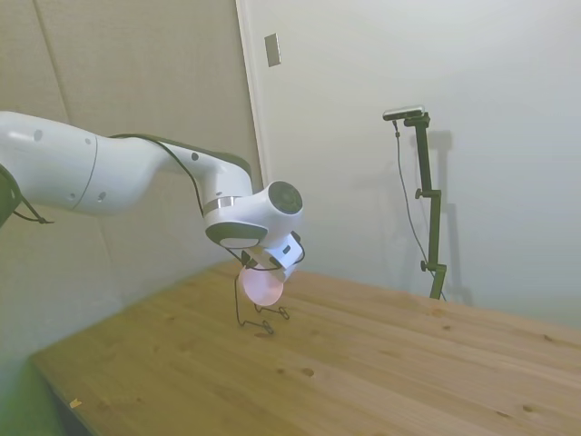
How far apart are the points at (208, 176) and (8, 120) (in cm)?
30.7
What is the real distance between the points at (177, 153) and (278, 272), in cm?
34.1
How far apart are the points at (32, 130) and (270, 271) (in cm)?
52.4
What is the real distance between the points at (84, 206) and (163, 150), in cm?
15.4
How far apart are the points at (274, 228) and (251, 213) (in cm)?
5.6
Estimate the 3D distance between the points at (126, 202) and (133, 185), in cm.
2.5
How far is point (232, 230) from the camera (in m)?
0.612
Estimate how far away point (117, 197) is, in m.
0.468
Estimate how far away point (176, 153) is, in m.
0.587
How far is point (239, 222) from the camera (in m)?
0.614
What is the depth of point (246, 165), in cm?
68.7
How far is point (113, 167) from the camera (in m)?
0.457
